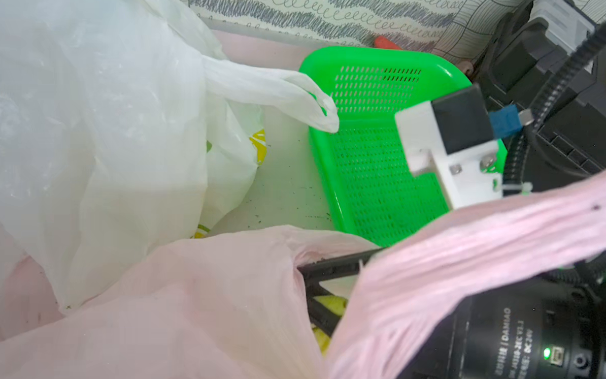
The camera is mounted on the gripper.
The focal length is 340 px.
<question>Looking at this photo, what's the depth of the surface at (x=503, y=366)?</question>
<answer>Somewhere near 13.5 centimetres.</answer>
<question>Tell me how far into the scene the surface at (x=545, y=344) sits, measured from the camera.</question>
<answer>Estimated at 13.0 centimetres.</answer>
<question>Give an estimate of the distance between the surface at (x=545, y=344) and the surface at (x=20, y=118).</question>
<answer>Just about 31.4 centimetres.</answer>
